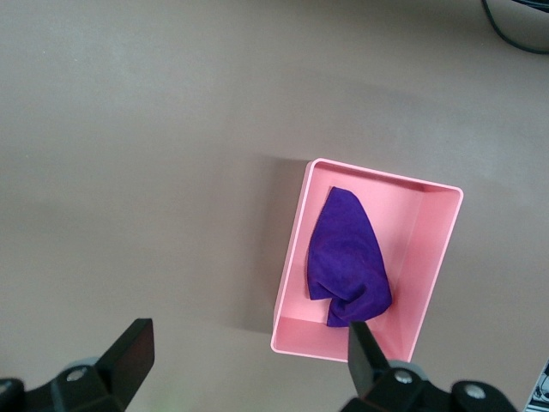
Could you check which is nearer to the camera, the spot at pixel (x=509, y=255) or the pink bin located at (x=430, y=257)? Format: JSON Answer: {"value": "pink bin located at (x=430, y=257)"}
does the camera sit more than 1 m from the spot at pixel (x=533, y=110)
Format: JSON Answer: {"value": false}
I need to know: is the spot at pixel (x=121, y=294) over 1.4 m from the camera? Format: JSON Answer: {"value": false}
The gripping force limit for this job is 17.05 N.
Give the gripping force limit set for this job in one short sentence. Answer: The gripping force limit is 17.05 N.
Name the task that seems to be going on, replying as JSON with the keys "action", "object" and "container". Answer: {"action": "pick up or place", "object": "purple cloth", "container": "pink bin"}
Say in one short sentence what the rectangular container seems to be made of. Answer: It seems to be made of plastic.
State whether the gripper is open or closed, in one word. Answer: Open
